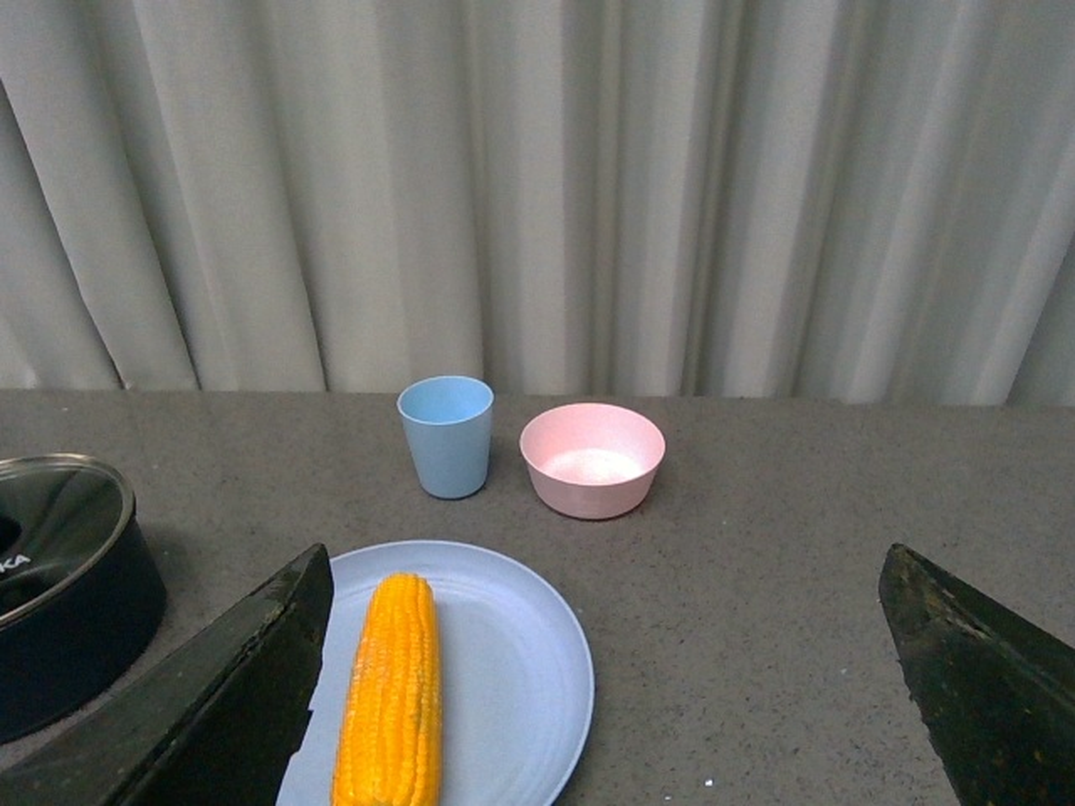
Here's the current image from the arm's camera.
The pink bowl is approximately 4 inches in width.
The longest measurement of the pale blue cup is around 4 inches.
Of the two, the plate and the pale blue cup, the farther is the pale blue cup.
